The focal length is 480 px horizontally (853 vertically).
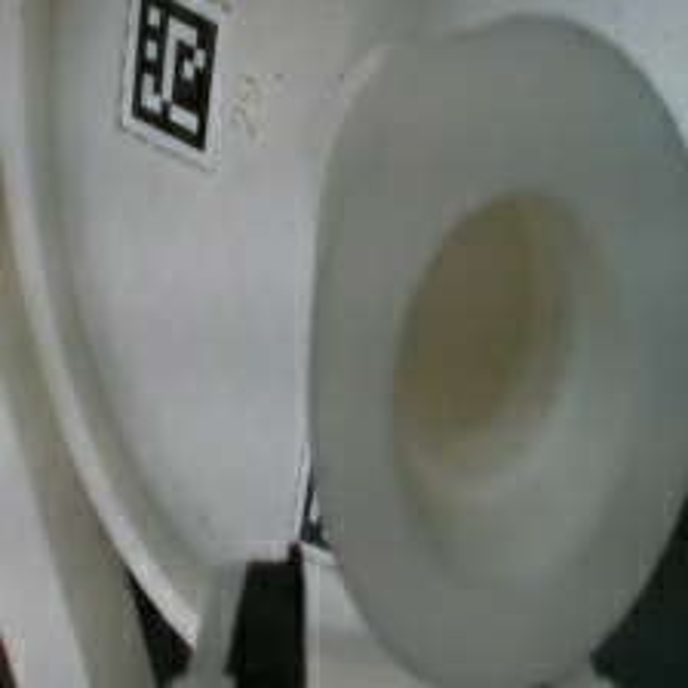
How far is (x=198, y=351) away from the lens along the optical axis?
0.500 ft

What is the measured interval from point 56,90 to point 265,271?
6.4cm

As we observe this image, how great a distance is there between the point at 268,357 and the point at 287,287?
0.57 inches

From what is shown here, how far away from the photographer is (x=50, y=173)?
0.14m

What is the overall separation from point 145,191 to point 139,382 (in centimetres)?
3.4

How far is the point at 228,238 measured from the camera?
14.6 centimetres

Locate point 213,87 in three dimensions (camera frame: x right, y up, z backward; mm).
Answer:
(-38, 40, -138)

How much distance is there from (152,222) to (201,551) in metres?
0.06

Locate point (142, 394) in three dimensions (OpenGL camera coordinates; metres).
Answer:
(-0.065, -0.010, -0.154)

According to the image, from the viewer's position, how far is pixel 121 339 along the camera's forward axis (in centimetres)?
15.1

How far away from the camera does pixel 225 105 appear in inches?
5.46

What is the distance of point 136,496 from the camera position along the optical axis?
15.7 cm

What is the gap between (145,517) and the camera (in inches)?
6.22

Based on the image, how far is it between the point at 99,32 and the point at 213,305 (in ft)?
0.17

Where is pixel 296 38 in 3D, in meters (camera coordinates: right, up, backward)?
(-0.015, 0.047, -0.136)

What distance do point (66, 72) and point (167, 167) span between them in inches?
1.18

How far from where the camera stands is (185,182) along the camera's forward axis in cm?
14.3

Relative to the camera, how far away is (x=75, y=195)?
0.14 m
